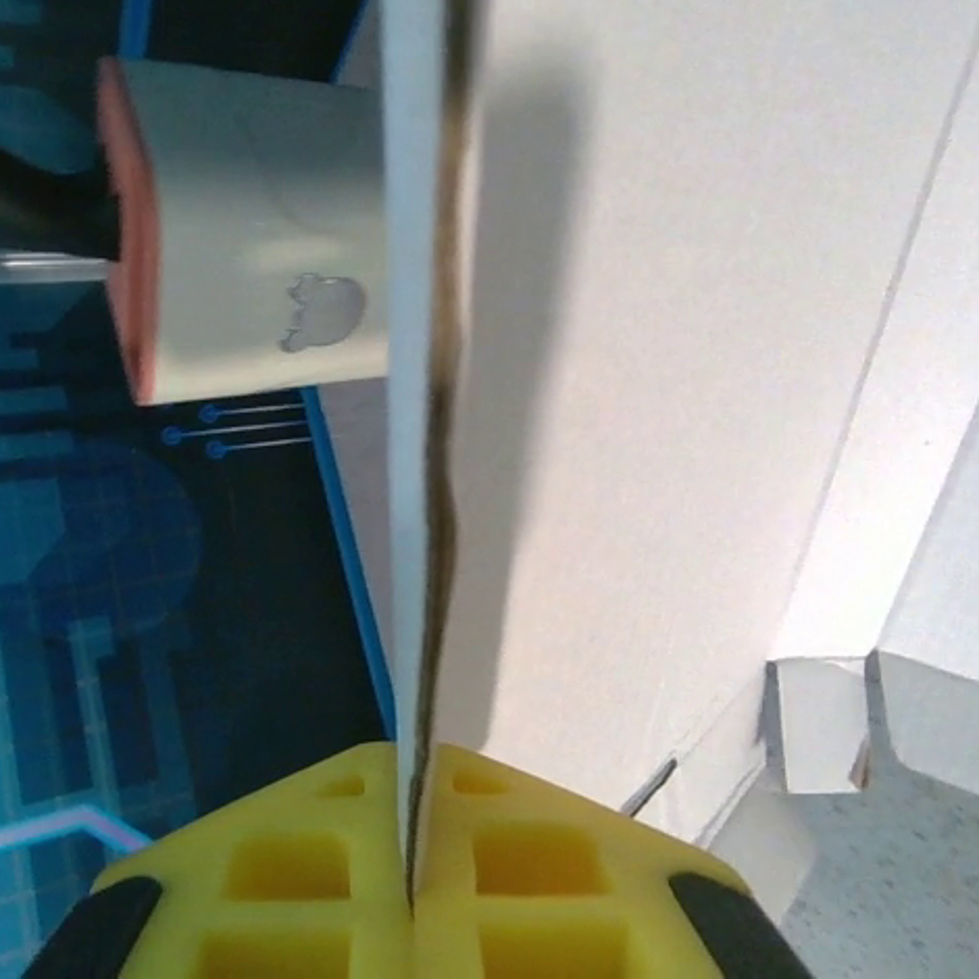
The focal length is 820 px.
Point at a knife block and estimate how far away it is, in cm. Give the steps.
Pixel: (246, 286)
Edge pixels: (238, 73), (248, 392)
Apparent span = √((248 − 238)² + (392 − 73)²) = 319 px
Actual span ≈ 14.9 cm
Depth = focal length × actual span / apparent span = 820 × 14.9 / 319 = 38.3 cm
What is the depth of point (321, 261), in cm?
36.7
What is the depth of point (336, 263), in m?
0.371
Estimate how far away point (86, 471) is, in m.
0.719
